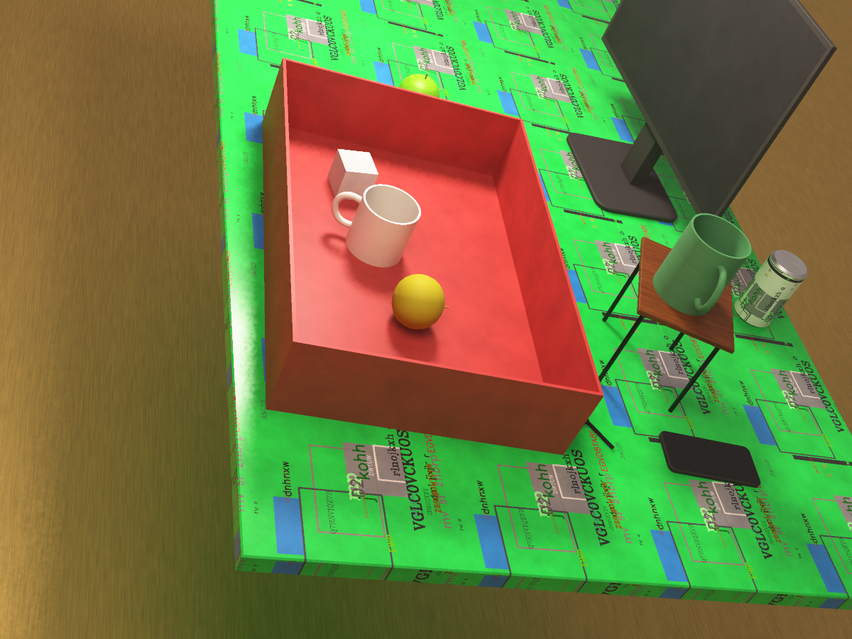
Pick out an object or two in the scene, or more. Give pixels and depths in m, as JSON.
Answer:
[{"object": "phone", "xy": [708, 459], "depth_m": 1.566}, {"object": "mug", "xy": [701, 265], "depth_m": 1.484}]

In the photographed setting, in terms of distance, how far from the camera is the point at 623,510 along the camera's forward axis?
56.99 inches

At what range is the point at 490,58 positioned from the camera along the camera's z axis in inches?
86.69

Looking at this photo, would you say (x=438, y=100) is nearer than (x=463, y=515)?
No

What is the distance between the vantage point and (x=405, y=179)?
5.894 ft

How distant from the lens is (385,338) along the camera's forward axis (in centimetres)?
151.4

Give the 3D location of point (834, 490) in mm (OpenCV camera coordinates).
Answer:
(591, 248, 1629)

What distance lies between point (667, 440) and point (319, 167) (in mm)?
664

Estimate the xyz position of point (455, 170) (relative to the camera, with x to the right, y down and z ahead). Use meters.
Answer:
(0.049, -0.248, 1.869)

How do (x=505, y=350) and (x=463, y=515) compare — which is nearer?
(x=463, y=515)

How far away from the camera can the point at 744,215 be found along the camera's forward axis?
3616 millimetres

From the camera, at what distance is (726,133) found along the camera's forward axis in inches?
69.39

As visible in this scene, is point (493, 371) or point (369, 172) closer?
point (493, 371)

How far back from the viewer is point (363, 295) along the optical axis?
156.1 cm

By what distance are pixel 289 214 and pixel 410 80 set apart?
565 millimetres

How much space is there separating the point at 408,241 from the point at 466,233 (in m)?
0.164

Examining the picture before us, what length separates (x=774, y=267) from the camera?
1.790m

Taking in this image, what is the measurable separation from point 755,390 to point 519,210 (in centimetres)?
45.7
